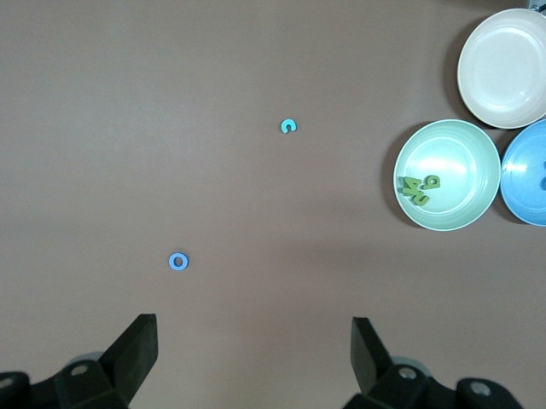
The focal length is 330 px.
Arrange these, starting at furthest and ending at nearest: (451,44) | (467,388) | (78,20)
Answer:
(451,44) → (78,20) → (467,388)

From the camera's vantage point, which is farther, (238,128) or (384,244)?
(384,244)

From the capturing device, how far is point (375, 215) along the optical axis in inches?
24.07

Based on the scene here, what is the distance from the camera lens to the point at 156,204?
58.6 cm

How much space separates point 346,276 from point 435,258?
0.574 ft

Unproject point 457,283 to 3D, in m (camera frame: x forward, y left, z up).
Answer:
(0.639, -0.354, -0.146)

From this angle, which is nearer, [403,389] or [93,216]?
[403,389]

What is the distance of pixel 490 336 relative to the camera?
659 millimetres

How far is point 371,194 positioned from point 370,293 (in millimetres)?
190

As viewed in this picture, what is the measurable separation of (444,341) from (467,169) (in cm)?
34.0

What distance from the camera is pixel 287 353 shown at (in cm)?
63.8

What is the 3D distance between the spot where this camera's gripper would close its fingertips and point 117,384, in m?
0.067

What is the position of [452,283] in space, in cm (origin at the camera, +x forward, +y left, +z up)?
(63.9, -34.4, -14.6)

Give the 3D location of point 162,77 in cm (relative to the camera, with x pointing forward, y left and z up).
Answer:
(55.7, 19.2, 22.1)

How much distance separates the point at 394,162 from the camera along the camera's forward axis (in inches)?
23.61

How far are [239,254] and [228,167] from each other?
0.159 meters

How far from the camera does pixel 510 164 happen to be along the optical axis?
60.4 centimetres

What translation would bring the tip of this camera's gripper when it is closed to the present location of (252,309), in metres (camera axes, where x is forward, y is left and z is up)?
(0.458, 0.032, -0.129)

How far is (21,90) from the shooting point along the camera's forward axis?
0.546 m

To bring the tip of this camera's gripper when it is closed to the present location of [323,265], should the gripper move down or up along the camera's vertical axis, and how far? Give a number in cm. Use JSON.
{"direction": "down", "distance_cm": 4.5}

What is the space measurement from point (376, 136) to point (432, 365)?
471 millimetres

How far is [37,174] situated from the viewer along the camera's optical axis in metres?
0.566

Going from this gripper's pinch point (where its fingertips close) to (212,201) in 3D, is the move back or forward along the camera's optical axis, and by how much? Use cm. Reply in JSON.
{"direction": "forward", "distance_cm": 42.7}

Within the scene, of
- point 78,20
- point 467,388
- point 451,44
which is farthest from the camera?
point 451,44

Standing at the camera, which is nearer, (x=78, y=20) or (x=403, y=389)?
(x=403, y=389)

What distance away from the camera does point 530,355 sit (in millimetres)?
670

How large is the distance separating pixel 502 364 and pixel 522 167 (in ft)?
1.309
